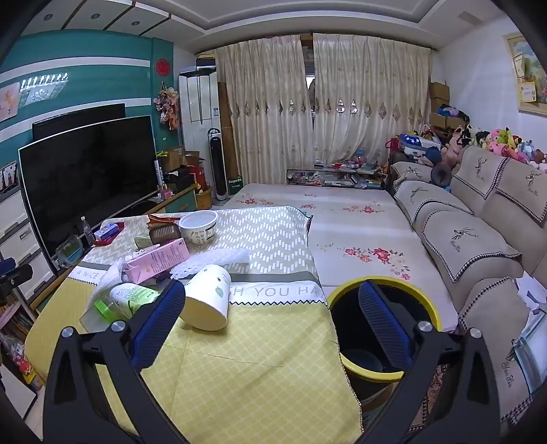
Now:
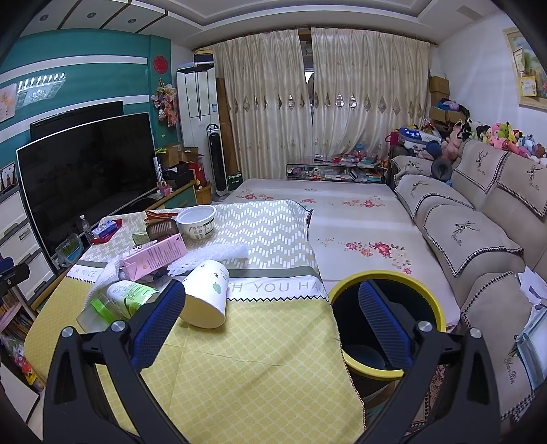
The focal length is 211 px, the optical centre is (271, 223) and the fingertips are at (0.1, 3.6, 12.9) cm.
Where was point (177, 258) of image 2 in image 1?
[180, 262]
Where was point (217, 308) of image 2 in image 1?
[220, 311]
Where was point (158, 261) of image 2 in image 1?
[161, 264]
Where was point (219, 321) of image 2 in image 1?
[221, 324]
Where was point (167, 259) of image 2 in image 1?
[169, 263]
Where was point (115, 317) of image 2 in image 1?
[117, 318]
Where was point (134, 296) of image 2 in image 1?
[138, 299]
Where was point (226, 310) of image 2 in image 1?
[228, 313]
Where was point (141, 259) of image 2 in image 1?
[144, 262]
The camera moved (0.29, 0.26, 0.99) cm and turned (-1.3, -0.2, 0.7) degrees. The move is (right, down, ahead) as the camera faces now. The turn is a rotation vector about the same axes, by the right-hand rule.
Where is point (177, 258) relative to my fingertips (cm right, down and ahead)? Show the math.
Match in image 1: (180, 262)
Lens distortion: small
With the camera's turn undone = (180, 262) rotated by (1.3, 0.2, -0.7) degrees = (182, 258)
Parallax in x = 182 − 177 = 5 px, too small to triangulate
Estimated depth ≈ 33.8 cm
Right of the camera ≈ -16.3 cm
Down from the camera ≈ 6.1 cm
Offset = (right, down, depth) − fingertips = (-16.3, 6.1, 33.8) − (0.1, 3.6, 12.9) = (-16.4, 2.5, 20.9) cm
Between the fingers? no
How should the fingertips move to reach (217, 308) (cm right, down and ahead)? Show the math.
Match in image 1: (220, 311)
Lens distortion: small
With the camera's turn undone = (220, 311) rotated by (1.3, 0.2, -0.7) degrees = (222, 306)
Parallax in x = 222 − 217 = 5 px, too small to triangulate
Estimated depth ≈ 22.9 cm
Right of the camera ≈ -6.4 cm
Down from the camera ≈ 10.0 cm
Offset = (right, down, depth) − fingertips = (-6.4, 10.0, 22.9) − (0.1, 3.6, 12.9) = (-6.5, 6.4, 10.0) cm
Between the fingers? no
